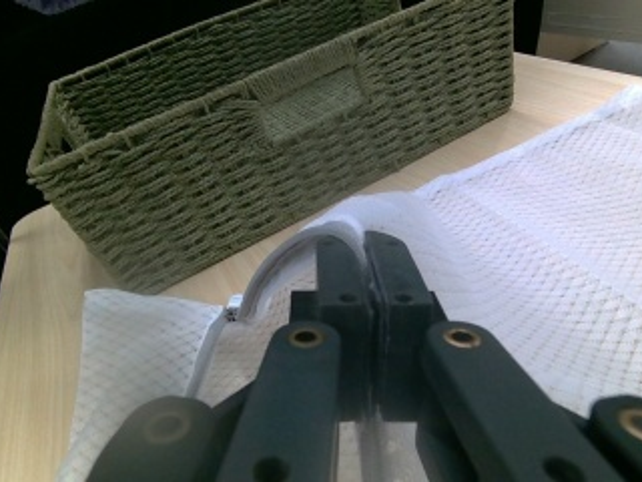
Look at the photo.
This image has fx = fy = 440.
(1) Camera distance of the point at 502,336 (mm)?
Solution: ~228 mm
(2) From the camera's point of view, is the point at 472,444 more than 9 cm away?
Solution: no
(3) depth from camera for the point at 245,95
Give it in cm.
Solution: ~29.8 cm
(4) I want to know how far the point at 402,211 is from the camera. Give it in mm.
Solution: ~319 mm
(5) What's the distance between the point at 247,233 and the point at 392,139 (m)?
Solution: ~0.141 m
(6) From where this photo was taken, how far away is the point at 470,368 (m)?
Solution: ~0.063 m
